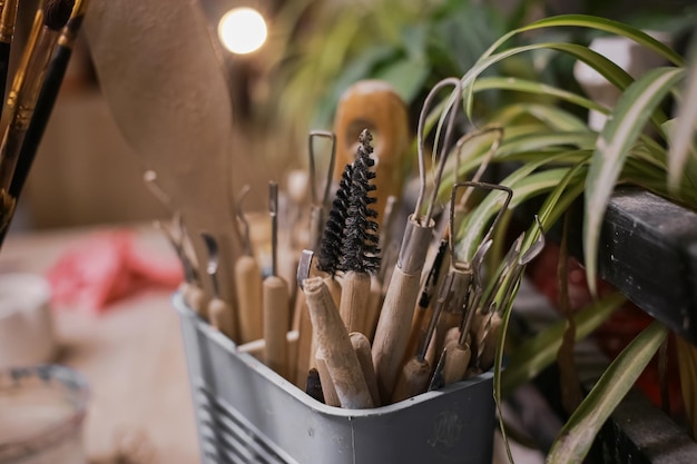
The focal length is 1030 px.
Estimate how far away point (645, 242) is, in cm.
40.6
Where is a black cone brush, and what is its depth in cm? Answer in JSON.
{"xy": [359, 240], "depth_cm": 43.4}
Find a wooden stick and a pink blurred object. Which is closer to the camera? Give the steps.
Wooden stick: at (336, 346), depth ≈ 41.7 cm
Pink blurred object: at (108, 272), depth ≈ 88.1 cm
Depths: 41.7 < 88.1
Closer to the camera: wooden stick
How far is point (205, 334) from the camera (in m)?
0.519
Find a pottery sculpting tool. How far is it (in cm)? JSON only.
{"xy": [410, 263], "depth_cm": 42.5}
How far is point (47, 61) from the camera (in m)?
0.473
